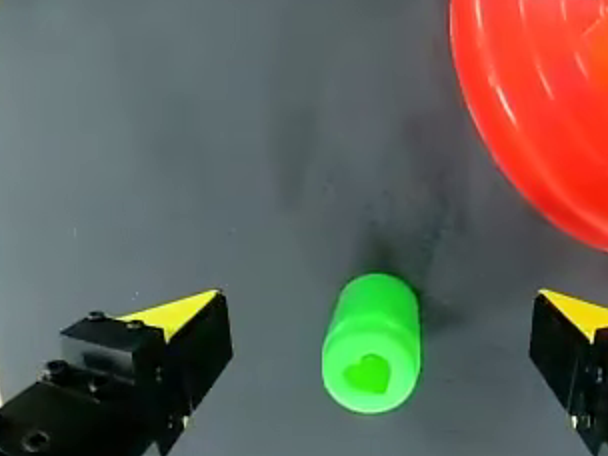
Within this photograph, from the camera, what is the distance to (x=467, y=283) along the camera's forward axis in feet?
0.45

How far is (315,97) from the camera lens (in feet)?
0.47

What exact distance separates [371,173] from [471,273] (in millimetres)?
48

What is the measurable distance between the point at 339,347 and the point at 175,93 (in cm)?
11.8

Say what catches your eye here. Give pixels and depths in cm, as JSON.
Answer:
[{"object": "small green plastic cylinder", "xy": [373, 345], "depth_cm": 9.2}]

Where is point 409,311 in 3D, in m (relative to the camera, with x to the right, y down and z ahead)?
(0.029, 0.024, 0.118)

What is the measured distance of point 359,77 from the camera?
0.456 feet

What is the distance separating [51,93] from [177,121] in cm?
8.3

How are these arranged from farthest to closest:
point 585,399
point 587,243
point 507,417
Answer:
point 507,417, point 587,243, point 585,399

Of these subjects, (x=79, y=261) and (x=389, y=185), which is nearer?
(x=389, y=185)

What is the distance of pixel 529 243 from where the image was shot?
0.424 ft

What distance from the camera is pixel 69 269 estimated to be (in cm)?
18.0

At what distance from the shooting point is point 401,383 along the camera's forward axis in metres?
0.09

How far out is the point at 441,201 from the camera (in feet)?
0.45

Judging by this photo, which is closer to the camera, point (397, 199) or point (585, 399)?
point (585, 399)

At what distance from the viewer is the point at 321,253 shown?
0.484 ft

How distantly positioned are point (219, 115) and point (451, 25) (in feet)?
0.29

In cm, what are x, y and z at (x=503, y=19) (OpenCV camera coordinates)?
(5.9, -6.3, 10.6)
